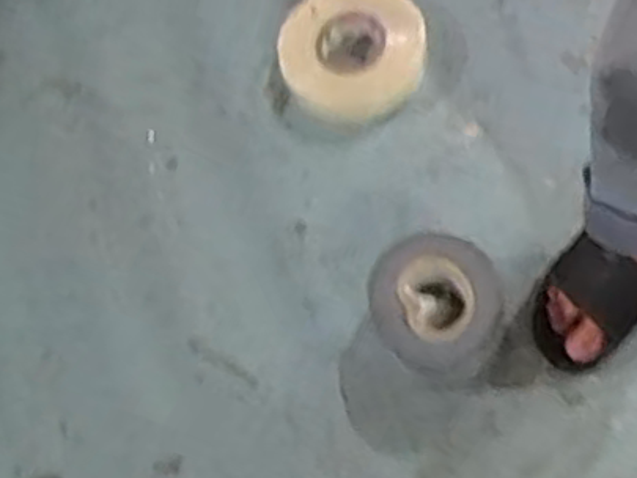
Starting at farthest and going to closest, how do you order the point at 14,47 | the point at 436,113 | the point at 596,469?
the point at 14,47
the point at 436,113
the point at 596,469

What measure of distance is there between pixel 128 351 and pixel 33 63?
1.333 ft

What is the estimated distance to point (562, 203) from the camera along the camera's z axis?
3.387 feet

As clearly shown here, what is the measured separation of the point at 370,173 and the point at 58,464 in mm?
476

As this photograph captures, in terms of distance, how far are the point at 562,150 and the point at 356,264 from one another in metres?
0.280

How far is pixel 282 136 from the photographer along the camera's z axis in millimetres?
1159

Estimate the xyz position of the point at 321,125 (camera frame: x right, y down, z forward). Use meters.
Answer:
(0.006, -0.141, 1.158)

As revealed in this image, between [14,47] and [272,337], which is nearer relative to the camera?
[272,337]

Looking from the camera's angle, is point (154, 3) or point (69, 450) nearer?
point (69, 450)

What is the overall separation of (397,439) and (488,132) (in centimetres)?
39.4

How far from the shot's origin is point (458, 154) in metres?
1.107

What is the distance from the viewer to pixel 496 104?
3.695ft

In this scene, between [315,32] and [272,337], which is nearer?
[272,337]

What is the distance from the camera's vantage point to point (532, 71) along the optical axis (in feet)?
3.720

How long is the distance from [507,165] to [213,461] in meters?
0.479

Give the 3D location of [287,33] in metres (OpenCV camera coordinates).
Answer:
(-0.036, -0.254, 1.169)

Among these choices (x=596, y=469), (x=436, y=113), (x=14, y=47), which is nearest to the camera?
(x=596, y=469)

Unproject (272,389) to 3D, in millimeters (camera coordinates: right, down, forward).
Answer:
(-50, 169, 1035)

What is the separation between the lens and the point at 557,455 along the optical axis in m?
0.938

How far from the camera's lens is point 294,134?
1.155 m

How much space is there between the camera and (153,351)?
1073 millimetres

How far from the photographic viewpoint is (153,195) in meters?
1.150

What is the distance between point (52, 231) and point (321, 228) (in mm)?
316
